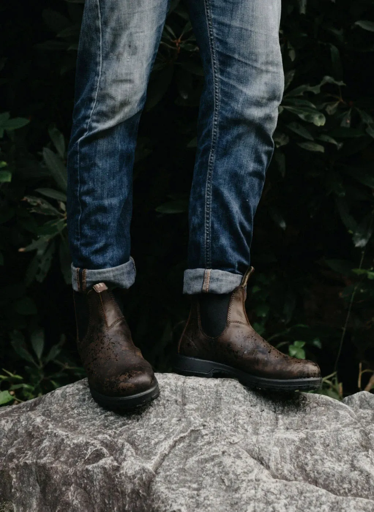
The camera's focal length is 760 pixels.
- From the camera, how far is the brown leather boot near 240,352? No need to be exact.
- Approximately 145 cm.
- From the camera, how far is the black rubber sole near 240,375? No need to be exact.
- Approximately 147 cm.
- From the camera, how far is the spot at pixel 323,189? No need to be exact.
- Approximately 205 cm.
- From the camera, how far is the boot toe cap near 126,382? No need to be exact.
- Approximately 134 cm.
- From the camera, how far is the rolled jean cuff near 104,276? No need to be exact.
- Approximately 143 cm.
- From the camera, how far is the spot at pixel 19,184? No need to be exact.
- Approximately 200 cm.
